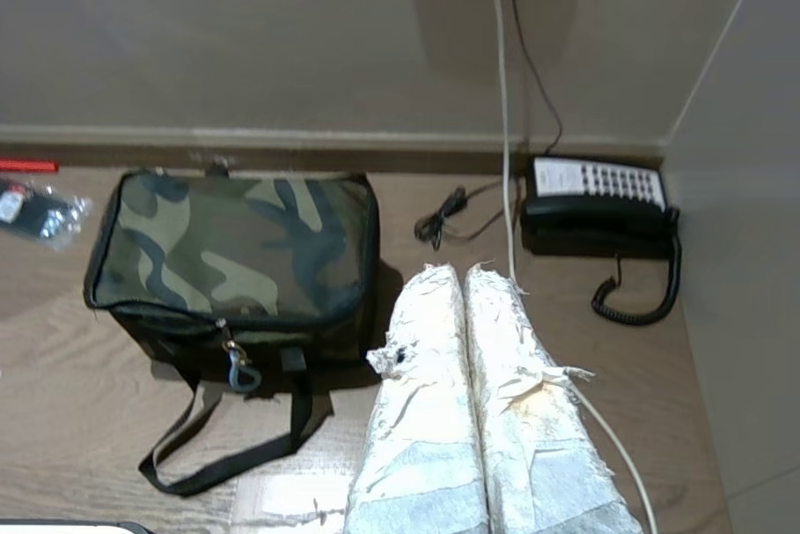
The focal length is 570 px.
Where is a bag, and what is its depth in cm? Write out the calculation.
Pixel: (231, 276)
Opposite edges: (226, 480), (233, 178)
Apparent size = √((233 - 226)² + (480 - 178)²) = 302 px
Real size ≈ 37.1 cm
Distance = focal length · real size / apparent size = 570 · 37.1 / 302 = 70.0 cm
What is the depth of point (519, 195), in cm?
93.0
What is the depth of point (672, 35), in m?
0.73
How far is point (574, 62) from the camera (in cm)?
76.5
